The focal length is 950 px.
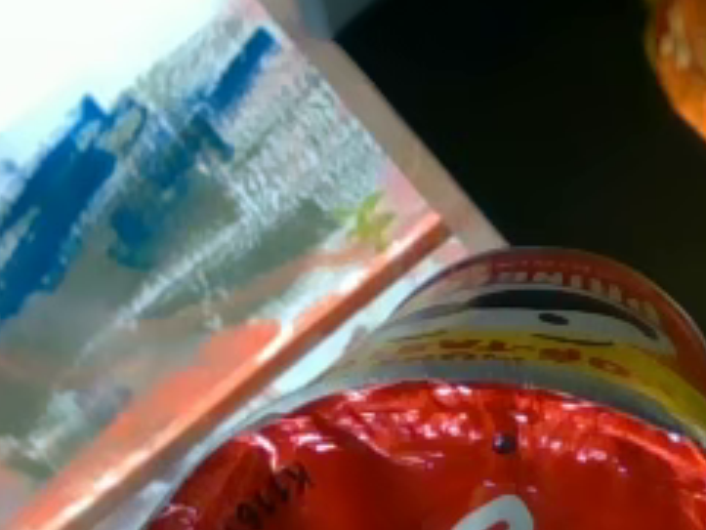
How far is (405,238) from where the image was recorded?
1.179 meters

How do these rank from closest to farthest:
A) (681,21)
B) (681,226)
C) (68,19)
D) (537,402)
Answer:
(537,402), (681,21), (681,226), (68,19)

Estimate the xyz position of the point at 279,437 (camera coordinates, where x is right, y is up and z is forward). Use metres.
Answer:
(-0.006, -0.014, 0.078)

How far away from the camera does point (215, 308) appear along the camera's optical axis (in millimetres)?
1189

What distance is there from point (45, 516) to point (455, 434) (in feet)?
4.000

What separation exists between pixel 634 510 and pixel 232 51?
1165mm

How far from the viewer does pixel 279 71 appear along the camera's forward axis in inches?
46.70

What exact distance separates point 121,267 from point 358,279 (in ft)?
0.945

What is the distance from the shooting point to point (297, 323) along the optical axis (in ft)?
3.883

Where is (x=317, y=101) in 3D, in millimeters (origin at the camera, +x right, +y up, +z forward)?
(-40, 201, 1183)

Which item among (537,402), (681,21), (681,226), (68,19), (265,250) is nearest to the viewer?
(537,402)

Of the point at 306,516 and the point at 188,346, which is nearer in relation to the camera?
the point at 306,516

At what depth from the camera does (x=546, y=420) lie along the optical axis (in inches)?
2.82

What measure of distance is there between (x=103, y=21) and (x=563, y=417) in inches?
45.39

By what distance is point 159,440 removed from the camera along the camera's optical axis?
1190 mm

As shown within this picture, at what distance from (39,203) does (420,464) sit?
1190 millimetres

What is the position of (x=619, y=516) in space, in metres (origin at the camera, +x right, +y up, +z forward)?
(0.020, -0.019, 0.071)

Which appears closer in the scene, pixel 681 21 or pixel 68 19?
pixel 681 21

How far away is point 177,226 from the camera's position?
1.192m

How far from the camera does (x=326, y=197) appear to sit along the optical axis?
118.3 centimetres

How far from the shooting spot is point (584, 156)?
0.684ft

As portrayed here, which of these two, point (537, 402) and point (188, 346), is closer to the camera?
point (537, 402)
